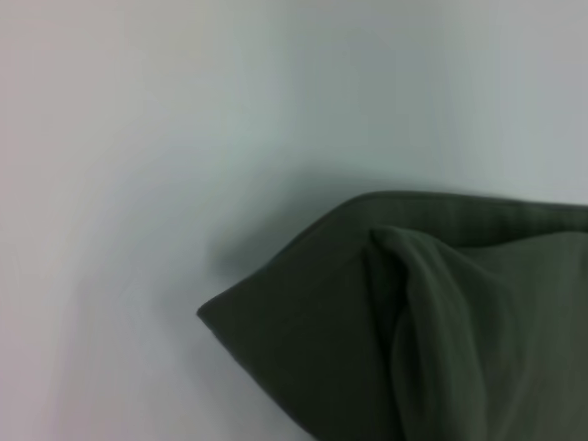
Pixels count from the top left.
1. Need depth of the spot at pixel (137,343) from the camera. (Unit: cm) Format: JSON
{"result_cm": 21.2}
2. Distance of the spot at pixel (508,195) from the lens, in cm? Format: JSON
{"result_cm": 32.1}
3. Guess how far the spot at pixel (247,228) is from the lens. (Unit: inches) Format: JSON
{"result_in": 9.5}
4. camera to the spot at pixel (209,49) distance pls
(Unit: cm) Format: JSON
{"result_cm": 24.2}
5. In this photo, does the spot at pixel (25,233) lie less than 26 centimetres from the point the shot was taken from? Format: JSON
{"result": true}
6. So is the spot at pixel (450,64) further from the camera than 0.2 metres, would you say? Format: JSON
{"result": true}
